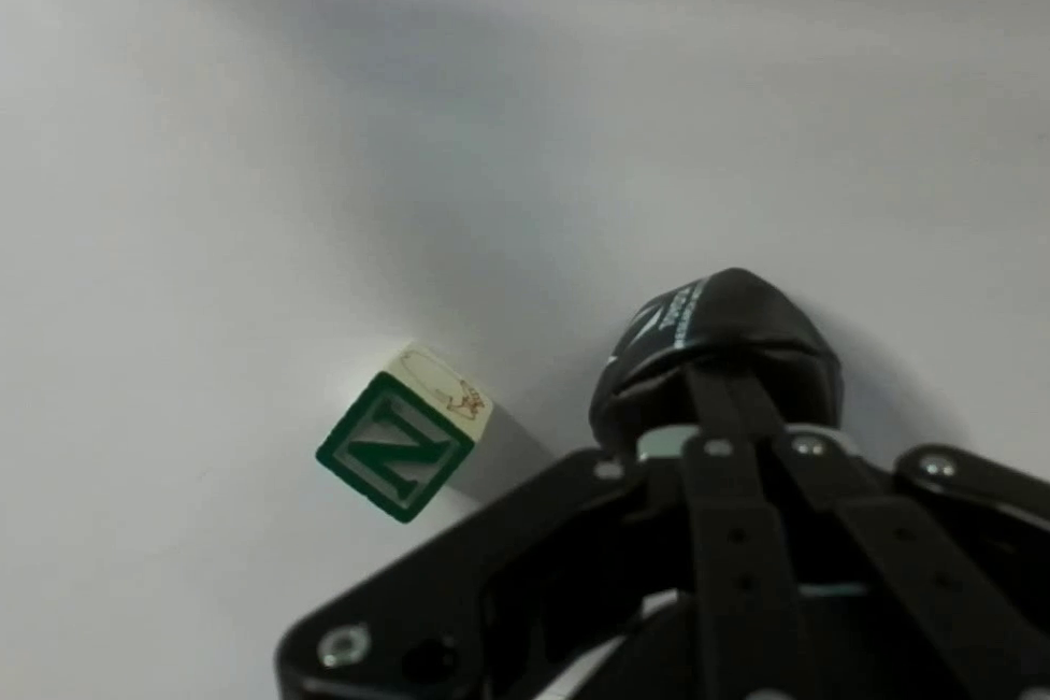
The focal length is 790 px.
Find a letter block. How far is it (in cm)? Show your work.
Location: (397, 446)
Opposite edges: (360, 492), (455, 373)
Apparent span = sqrt((455 - 360)**2 + (492 - 373)**2) = 152 px
True span ~ 3.8 cm
Depth = focal length * true span / apparent span = 790 * 3.8 / 152 = 19.8 cm
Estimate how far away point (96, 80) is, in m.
0.203
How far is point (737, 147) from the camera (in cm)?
20.3
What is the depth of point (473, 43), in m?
0.199
